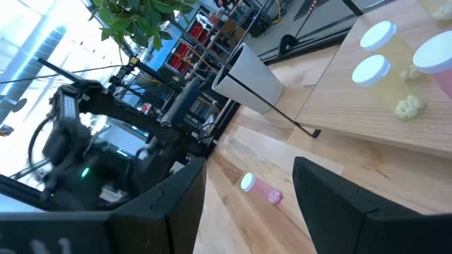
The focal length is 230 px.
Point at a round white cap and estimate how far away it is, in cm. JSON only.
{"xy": [378, 34], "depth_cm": 19.1}
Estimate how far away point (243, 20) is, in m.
3.95
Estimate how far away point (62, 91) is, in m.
0.52
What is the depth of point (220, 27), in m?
3.78
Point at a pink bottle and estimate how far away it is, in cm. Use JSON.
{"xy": [251, 184], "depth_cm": 33.2}
